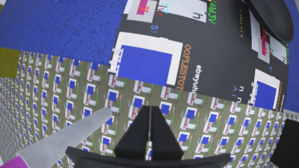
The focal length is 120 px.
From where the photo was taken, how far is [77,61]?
0.796 m

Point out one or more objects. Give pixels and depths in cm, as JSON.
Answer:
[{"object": "bowl", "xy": [268, 20], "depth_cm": 11.4}]

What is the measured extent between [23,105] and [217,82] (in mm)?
1768

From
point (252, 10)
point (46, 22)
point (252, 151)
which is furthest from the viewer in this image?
point (252, 151)

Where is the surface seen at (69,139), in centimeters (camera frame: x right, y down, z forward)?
(-28.8, 19.9, 34.0)

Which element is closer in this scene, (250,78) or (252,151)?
(250,78)

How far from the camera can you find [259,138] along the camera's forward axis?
0.725 meters

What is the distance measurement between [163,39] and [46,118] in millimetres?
1293

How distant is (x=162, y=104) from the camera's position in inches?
30.26

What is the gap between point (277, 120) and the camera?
704 mm

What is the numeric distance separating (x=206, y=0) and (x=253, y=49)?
3.80 inches

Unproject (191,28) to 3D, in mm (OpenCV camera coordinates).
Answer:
(50, -66, 128)

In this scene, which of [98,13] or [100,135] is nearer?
[98,13]

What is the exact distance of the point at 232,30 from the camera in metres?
0.125

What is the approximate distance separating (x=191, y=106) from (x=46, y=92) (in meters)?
1.238

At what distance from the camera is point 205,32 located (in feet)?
0.417

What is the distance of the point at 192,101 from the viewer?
0.757 metres

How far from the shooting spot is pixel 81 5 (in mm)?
137
